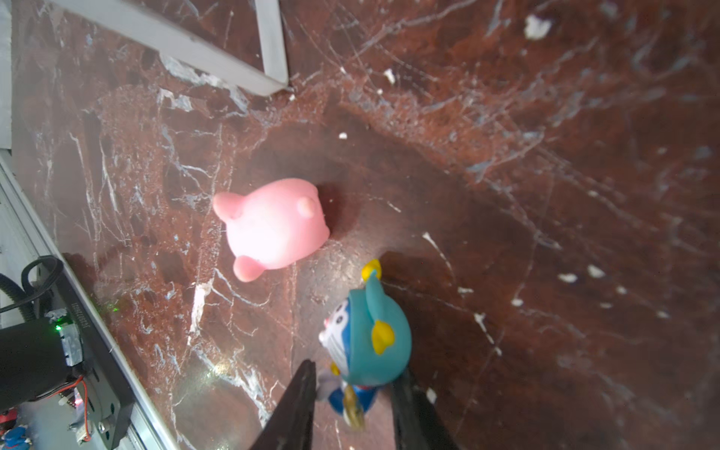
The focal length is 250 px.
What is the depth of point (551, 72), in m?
0.069
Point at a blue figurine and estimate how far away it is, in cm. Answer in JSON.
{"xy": [370, 335], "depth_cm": 7.5}
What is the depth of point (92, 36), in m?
0.193
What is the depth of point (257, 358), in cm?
13.7
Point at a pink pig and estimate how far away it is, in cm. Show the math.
Pixel: (273, 226)
Edges: (261, 187), (287, 266)
Apparent span = sqrt((287 - 261)**2 + (266 - 187)**2) = 83 px
Real span ~ 3.0 cm
Distance from the camera = focal length * real span / apparent span = 250 * 3.0 / 83 = 9.0 cm
